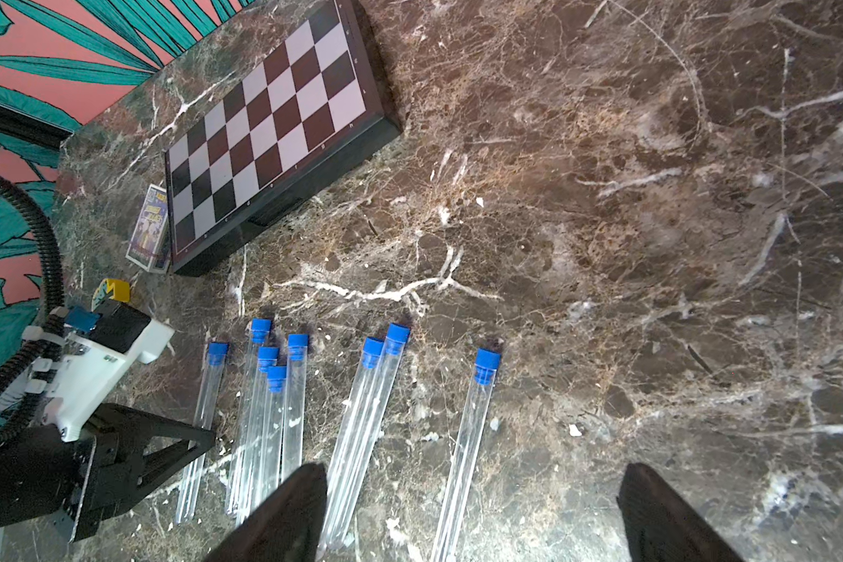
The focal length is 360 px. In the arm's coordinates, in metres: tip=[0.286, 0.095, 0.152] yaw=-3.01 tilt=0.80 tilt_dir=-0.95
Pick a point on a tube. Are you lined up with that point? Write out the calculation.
Tube: pixel (474, 413)
Spot straight below the gripper: (573, 410)
Error right in the image ≈ -0.065 m
Error up in the image ≈ -0.006 m
Image right, in the arm's axes = (cos(yaw), sin(yaw)) = (cos(-3.01), sin(-3.01)) = (-0.991, -0.131)
Image up, in the arm's axes = (-sin(yaw), cos(yaw)) = (0.131, -0.991)
Move = error right × image right + error up × image up = -0.065 × (-0.991, -0.131) + (-0.006) × (0.131, -0.991) = (0.064, 0.014) m
Target = tip + move = (0.286, 0.095) + (0.064, 0.014) = (0.350, 0.109) m
Length of the move = √(0.064² + 0.014²) = 0.066 m
Lined up (within 0.02 m)? 0.066 ≥ 0.02, so no
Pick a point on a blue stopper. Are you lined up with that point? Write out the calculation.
Blue stopper: pixel (489, 359)
Spot straight below the gripper: (573, 410)
Error right in the image ≈ -0.051 m
Error up in the image ≈ 0.027 m
Image right, in the arm's axes = (cos(yaw), sin(yaw)) = (cos(-3.01), sin(-3.01)) = (-0.991, -0.131)
Image up, in the arm's axes = (-sin(yaw), cos(yaw)) = (0.131, -0.991)
Move = error right × image right + error up × image up = -0.051 × (-0.991, -0.131) + 0.027 × (0.131, -0.991) = (0.054, -0.020) m
Target = tip + move = (0.286, 0.095) + (0.054, -0.020) = (0.340, 0.075) m
Length of the move = √(0.054² + (-0.020)²) = 0.058 m
Lined up (within 0.02 m)? 0.058 ≥ 0.02, so no
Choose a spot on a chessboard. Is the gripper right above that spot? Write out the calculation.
Chessboard: pixel (305, 119)
Spot straight below the gripper: (573, 410)
Error right in the image ≈ -0.213 m
Error up in the image ≈ 0.218 m
Image right, in the arm's axes = (cos(yaw), sin(yaw)) = (cos(-3.01), sin(-3.01)) = (-0.991, -0.131)
Image up, in the arm's axes = (-sin(yaw), cos(yaw)) = (0.131, -0.991)
Move = error right × image right + error up × image up = -0.213 × (-0.991, -0.131) + 0.218 × (0.131, -0.991) = (0.240, -0.188) m
Target = tip + move = (0.286, 0.095) + (0.240, -0.188) = (0.526, -0.093) m
Length of the move = √(0.240² + (-0.188)²) = 0.305 m
Lined up (within 0.02 m)? 0.305 ≥ 0.02, so no
